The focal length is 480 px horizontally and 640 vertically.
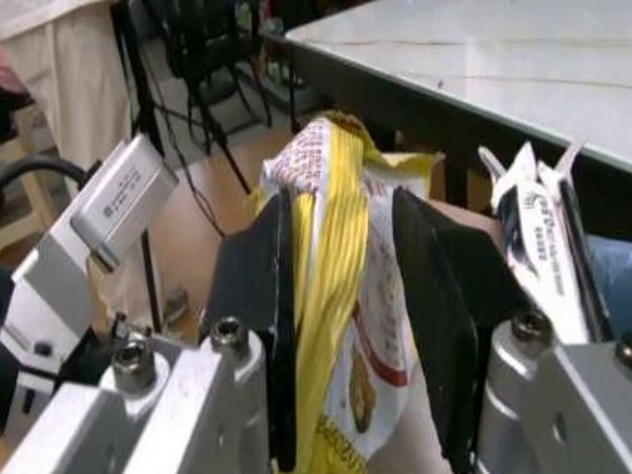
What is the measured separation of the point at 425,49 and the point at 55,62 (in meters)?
0.947

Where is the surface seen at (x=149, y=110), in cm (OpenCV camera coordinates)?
(-46.2, -26.4, 129.9)

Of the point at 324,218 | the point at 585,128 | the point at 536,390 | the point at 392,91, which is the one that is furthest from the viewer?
the point at 392,91

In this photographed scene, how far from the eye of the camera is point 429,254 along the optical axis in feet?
0.375

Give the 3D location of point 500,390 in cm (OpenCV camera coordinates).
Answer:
(3.2, 2.0, 8.6)

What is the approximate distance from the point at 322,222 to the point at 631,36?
0.336 meters

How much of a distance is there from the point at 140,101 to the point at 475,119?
1.146 meters

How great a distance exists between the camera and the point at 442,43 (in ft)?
1.466

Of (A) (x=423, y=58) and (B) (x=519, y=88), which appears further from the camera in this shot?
(A) (x=423, y=58)

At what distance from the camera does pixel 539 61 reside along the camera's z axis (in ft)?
1.174

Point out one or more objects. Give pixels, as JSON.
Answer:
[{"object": "white package", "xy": [543, 251]}, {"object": "yellow wrapper", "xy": [336, 310]}]

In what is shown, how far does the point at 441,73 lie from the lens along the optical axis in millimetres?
386

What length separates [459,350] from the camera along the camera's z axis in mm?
91

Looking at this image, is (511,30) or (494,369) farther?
(511,30)

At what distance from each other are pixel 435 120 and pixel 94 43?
0.982 meters

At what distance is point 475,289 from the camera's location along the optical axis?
97mm

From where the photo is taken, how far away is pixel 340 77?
515 mm

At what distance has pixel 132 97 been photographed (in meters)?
1.269
